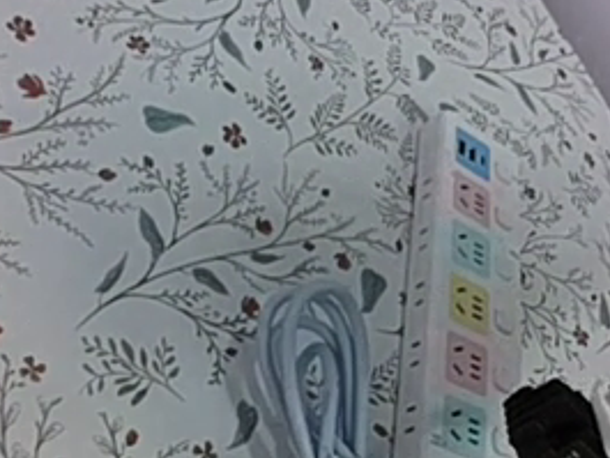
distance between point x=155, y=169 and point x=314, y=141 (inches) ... 5
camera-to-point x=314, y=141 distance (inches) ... 20
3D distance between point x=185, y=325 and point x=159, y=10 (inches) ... 8
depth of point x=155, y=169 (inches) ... 17
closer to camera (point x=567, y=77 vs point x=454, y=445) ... point x=454, y=445
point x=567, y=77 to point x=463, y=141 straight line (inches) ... 11
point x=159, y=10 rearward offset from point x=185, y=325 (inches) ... 3
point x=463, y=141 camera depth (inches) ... 22
